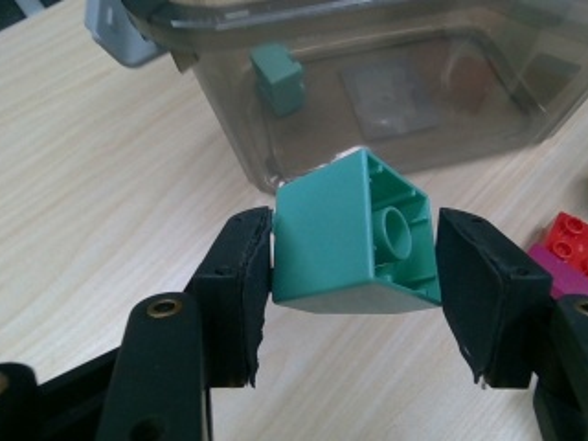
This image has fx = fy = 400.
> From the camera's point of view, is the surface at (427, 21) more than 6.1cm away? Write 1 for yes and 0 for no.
1
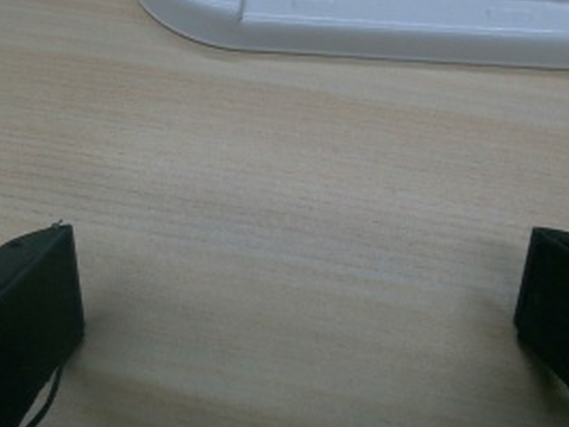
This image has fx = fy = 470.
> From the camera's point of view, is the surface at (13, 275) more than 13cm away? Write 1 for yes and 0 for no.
0
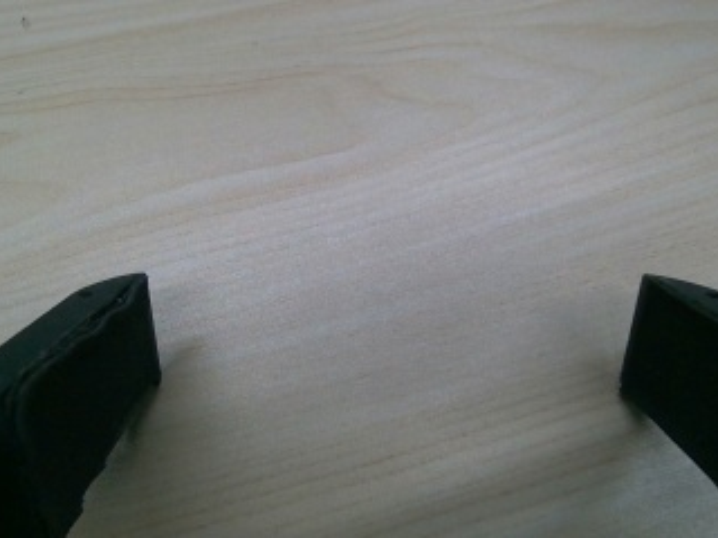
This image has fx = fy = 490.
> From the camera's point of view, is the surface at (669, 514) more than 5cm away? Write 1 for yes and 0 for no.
1
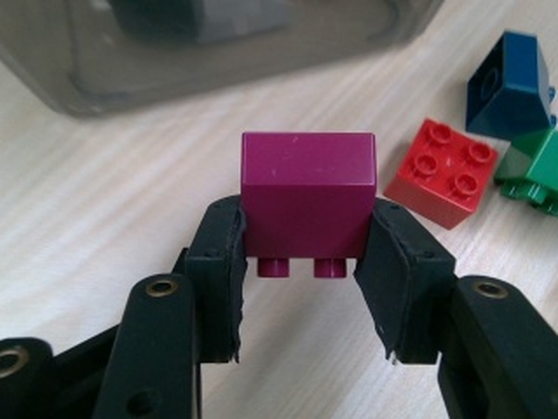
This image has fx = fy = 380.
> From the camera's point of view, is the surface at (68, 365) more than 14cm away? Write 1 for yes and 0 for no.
0
